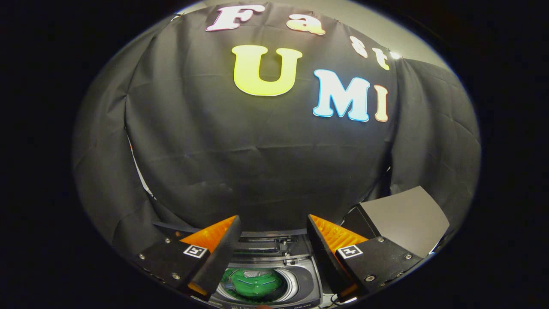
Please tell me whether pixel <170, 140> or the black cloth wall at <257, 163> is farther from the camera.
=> The black cloth wall at <257, 163>.
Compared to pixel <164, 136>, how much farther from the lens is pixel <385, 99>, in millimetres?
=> 213 millimeters.
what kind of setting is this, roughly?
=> a draped-off indoor booth
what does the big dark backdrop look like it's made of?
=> black fabric
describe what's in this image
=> Fisheye view past two orange-and-black gripper fingers, with a green item in a round opening of a dark machine below and colourful letters reading "Fast UMI" on the backdrop.
